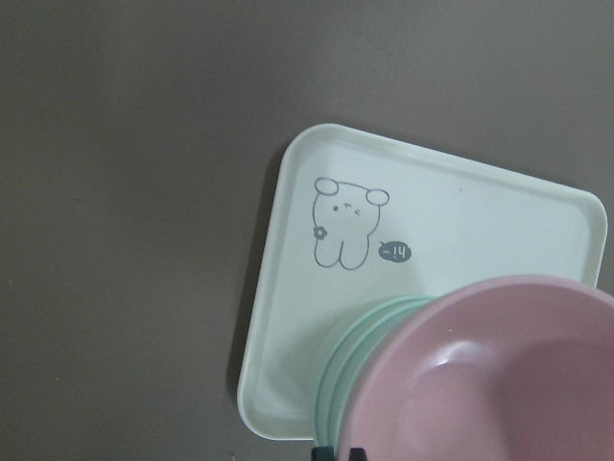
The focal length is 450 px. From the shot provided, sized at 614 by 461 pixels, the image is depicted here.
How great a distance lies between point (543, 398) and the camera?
224 millimetres

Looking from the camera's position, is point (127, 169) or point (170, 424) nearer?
point (127, 169)

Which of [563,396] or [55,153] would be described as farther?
[55,153]

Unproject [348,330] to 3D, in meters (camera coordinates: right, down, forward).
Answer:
(0.029, 0.069, 0.315)

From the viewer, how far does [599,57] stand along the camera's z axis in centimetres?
39.1

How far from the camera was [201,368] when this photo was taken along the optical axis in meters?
0.30

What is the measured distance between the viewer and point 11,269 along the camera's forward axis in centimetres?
25.5

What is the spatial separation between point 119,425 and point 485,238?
30.2 cm

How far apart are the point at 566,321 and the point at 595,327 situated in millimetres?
11

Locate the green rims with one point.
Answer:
[355, 375]

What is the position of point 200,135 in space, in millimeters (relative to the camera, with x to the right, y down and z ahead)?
(-68, -62, 284)

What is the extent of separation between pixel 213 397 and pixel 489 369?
178 mm

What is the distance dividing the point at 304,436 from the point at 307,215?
0.526ft

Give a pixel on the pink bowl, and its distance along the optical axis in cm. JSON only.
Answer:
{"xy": [499, 384], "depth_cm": 23.7}

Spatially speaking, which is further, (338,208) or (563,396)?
(338,208)

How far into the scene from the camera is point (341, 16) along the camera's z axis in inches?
12.11

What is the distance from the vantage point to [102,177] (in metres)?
0.27

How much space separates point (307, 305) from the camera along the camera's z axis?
0.32 metres

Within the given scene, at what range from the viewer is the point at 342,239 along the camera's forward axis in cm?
32.2
